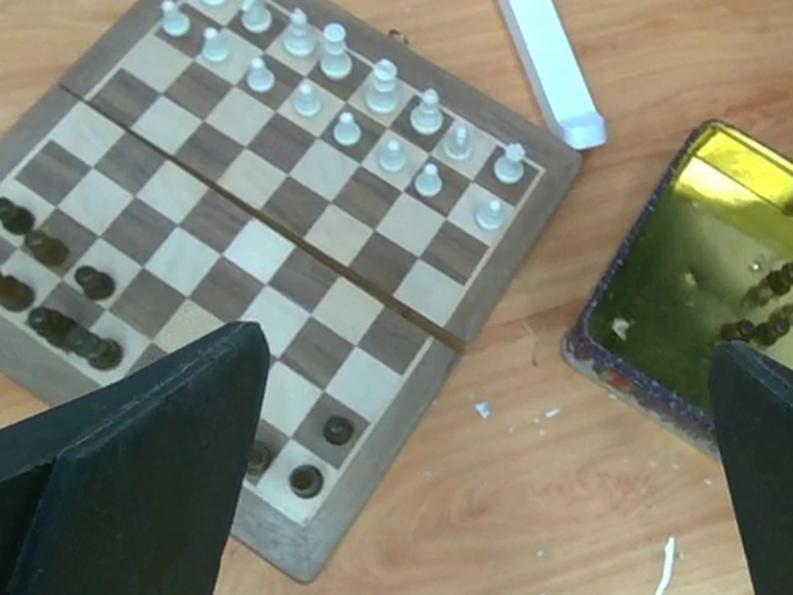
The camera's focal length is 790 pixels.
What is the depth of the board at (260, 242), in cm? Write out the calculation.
Physical size ≈ 28.9 cm
Opposite edges: (47, 91), (449, 375)
Size in pixels = sqrt((449 - 47)^2 + (375 - 91)^2) = 492 px
Depth = focal length * physical size / size in pixels = 790 * 28.9 / 492 = 46.4 cm
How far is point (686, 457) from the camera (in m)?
0.468
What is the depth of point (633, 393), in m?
0.451
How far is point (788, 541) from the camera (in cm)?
10.8
